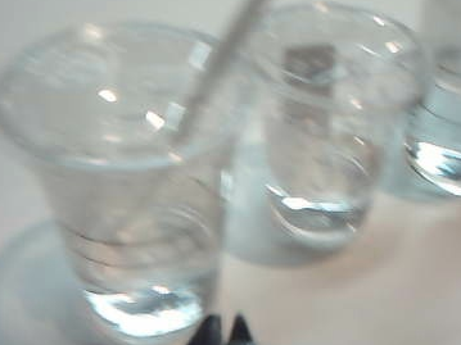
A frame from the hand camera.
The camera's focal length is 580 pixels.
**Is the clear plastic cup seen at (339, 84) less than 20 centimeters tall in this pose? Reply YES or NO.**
YES.

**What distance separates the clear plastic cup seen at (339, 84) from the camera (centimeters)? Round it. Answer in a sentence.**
The camera is separated from the clear plastic cup seen at (339, 84) by 26 centimeters.

